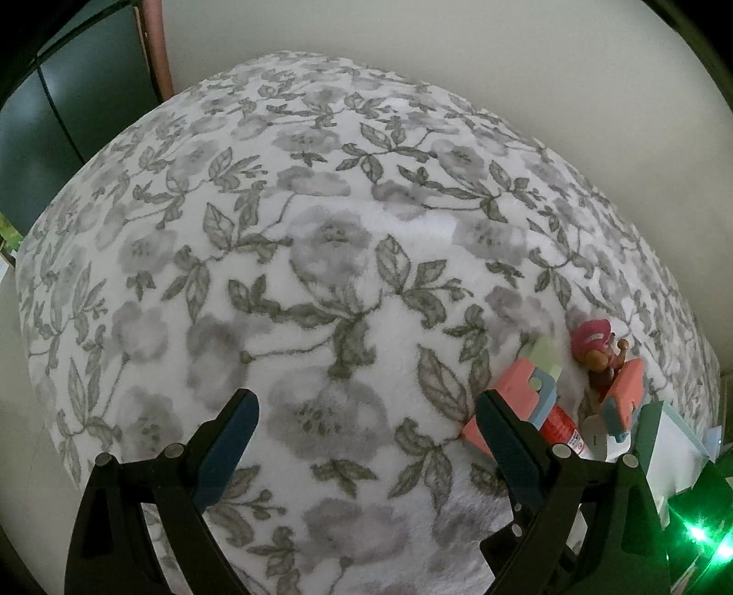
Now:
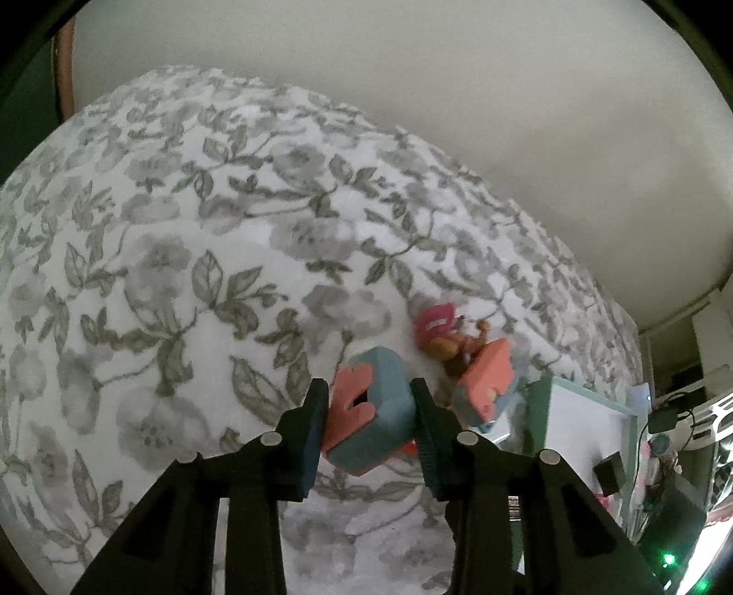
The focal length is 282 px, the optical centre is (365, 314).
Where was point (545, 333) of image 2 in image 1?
[657, 360]
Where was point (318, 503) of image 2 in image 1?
[474, 499]
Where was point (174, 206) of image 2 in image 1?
[343, 184]
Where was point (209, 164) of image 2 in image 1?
[373, 149]
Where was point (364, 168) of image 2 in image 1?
[519, 177]
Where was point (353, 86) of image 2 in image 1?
[491, 93]
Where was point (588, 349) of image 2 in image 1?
[684, 382]
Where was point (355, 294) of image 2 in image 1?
[527, 300]
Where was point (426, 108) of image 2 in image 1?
[560, 124]
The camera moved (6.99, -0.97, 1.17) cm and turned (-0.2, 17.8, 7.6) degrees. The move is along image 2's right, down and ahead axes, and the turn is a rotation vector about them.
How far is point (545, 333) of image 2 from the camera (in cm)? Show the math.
Match in image 1: (657, 360)
Lens distortion: too large to triangulate
Estimated depth ≈ 28.4 cm
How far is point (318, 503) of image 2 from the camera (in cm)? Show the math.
Match in image 1: (474, 499)
Lens distortion: too large to triangulate
Estimated depth ≈ 15.2 cm
